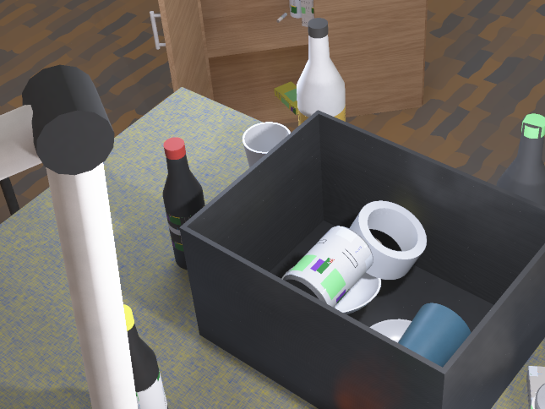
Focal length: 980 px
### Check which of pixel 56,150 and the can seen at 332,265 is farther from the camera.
Looks like the can seen at 332,265.

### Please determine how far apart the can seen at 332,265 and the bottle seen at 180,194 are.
Approximately 0.9 ft.

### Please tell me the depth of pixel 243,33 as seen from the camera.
I'd estimate 9.4 ft.

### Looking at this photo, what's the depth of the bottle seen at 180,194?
Roughly 4.6 ft.

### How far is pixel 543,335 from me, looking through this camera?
Approximately 4.5 ft.

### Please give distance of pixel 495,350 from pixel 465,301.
Looks like 0.8 ft.

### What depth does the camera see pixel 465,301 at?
That's 4.7 ft.

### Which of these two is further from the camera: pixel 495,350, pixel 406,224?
Pixel 406,224 sits farther back.

